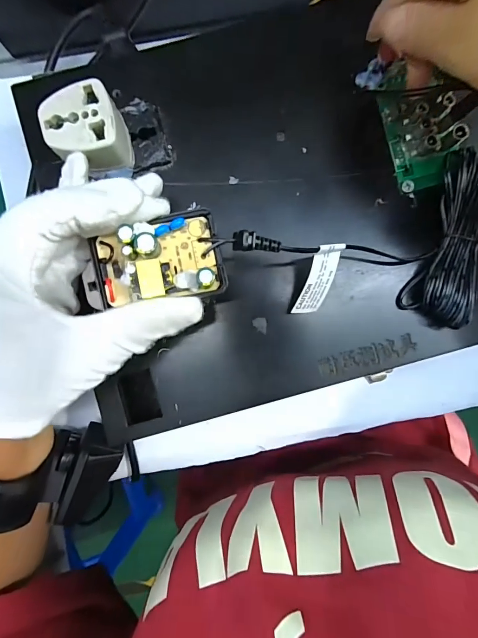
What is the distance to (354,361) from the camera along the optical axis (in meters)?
0.225

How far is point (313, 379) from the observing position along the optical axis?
22.5cm

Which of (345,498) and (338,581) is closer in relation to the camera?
(338,581)

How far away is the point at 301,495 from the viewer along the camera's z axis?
9.26 inches

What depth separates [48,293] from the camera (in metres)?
0.157

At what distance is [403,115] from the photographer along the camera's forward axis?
221mm

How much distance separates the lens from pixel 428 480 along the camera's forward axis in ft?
0.725

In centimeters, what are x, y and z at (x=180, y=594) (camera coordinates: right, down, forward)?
(-3.3, 15.5, 20.8)

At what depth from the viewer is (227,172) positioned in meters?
0.223

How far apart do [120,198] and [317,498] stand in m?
0.204

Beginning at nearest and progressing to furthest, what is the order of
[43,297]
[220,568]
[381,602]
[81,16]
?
[43,297]
[381,602]
[220,568]
[81,16]

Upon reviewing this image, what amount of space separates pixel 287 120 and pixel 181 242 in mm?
116

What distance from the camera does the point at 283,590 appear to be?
192 mm

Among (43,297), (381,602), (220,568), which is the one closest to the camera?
(43,297)

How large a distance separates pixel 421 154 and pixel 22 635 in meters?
0.369

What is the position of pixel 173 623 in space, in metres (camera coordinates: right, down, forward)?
(-0.035, 0.162, 0.196)

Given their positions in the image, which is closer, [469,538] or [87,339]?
[87,339]

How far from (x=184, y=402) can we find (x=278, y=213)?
0.421 feet

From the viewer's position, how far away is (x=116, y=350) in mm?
162

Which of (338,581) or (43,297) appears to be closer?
(43,297)

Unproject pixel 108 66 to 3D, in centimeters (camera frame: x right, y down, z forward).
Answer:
(-8.6, -16.6, 24.3)

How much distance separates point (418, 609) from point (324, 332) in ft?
0.456

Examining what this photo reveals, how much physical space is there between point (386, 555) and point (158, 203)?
207 mm
